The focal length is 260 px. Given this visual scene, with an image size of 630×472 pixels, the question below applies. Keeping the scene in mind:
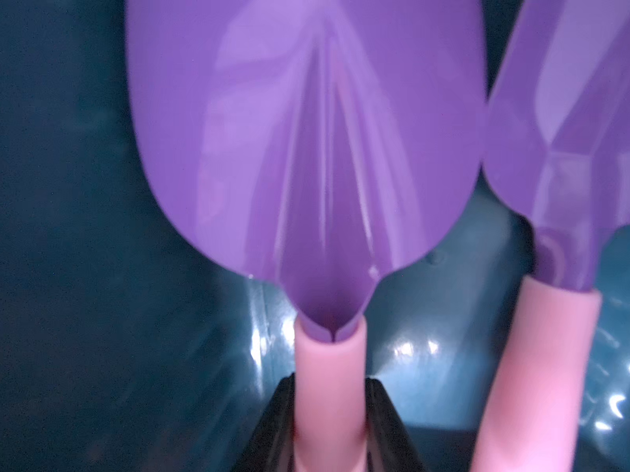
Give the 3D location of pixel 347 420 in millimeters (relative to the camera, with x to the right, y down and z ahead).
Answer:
(9, 45, 69)

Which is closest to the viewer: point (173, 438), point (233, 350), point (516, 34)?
point (516, 34)

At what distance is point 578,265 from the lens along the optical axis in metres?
0.07

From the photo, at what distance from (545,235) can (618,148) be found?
0.96 inches

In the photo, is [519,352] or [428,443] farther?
[428,443]

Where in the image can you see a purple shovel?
[306, 142]

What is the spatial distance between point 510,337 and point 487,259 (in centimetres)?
2.3

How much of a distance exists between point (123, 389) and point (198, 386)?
2.7cm

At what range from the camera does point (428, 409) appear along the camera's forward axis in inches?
3.97

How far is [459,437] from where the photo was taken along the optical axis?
10.1 centimetres

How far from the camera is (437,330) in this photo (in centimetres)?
9.1

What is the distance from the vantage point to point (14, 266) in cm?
4.7

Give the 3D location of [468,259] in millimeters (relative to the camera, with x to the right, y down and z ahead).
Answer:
(49, 7, 81)

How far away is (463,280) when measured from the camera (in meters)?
0.08

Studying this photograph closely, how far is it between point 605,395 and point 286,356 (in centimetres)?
11.3

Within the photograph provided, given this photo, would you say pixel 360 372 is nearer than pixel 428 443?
Yes

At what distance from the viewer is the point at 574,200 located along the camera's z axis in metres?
0.07

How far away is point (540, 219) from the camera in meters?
0.07
